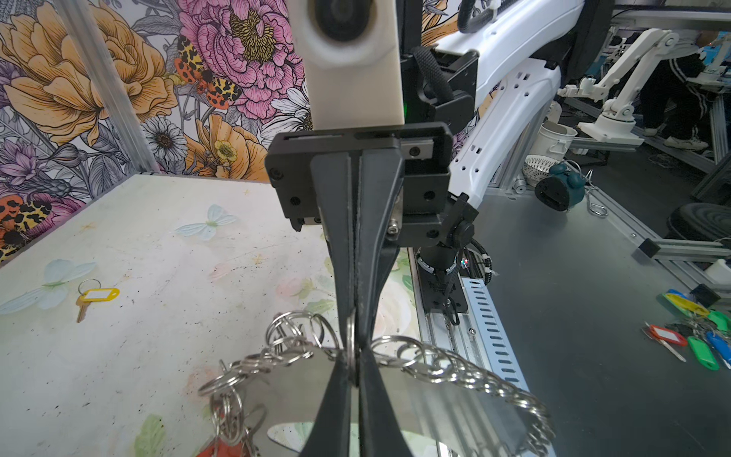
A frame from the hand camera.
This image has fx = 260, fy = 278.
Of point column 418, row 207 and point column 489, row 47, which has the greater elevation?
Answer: point column 489, row 47
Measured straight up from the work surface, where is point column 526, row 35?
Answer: 34.1 cm
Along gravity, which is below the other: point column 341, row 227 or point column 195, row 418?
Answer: point column 195, row 418
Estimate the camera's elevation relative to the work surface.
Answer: 35.6 cm
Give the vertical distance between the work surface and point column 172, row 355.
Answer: 0.0 cm
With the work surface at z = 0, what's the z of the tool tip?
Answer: 25.8 cm
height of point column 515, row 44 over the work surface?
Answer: 33.4 cm
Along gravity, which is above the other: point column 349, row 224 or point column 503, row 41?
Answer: point column 503, row 41
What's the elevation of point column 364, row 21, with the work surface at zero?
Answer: 35.2 cm
